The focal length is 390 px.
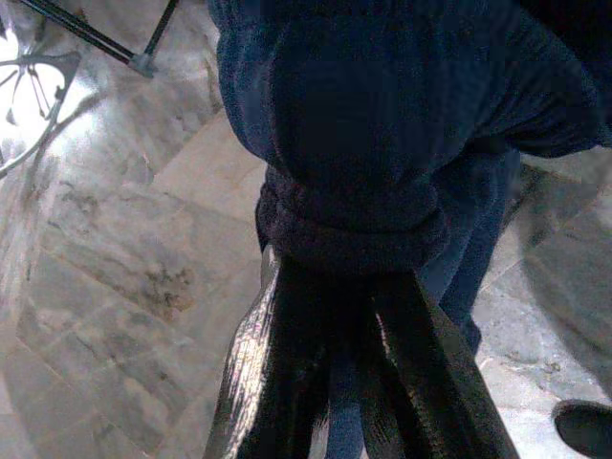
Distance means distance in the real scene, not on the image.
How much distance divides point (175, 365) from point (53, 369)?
49.3 centimetres

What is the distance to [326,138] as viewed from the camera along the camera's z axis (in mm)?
64

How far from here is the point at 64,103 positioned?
1310 millimetres

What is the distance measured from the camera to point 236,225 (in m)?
0.874

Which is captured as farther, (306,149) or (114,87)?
(114,87)

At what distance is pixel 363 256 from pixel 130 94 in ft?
4.171

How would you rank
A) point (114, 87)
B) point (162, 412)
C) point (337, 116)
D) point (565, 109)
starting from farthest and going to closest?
point (114, 87)
point (162, 412)
point (565, 109)
point (337, 116)

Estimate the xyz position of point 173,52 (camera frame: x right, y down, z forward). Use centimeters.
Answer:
(-37.9, -49.6, 107.8)

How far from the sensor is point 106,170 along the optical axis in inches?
44.93

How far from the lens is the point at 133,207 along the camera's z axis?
1055 millimetres

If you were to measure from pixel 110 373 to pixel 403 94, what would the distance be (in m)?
1.143

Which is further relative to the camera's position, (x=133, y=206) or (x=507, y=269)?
(x=133, y=206)

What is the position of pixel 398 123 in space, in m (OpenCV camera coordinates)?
(0.015, -0.018, 0.065)

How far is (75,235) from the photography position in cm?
116.5

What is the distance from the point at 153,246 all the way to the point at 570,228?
0.901m

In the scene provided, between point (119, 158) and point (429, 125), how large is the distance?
1.214 m

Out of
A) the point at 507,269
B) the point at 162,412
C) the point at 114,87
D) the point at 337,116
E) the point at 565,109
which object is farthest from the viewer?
the point at 114,87

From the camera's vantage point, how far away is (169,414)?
884 millimetres

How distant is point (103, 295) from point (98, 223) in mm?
214

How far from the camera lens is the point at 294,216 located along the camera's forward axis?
7.0 centimetres

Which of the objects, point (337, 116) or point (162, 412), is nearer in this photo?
point (337, 116)

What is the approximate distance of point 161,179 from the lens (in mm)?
1018

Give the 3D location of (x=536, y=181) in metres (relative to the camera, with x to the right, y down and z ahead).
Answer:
(0.369, -0.076, 0.617)
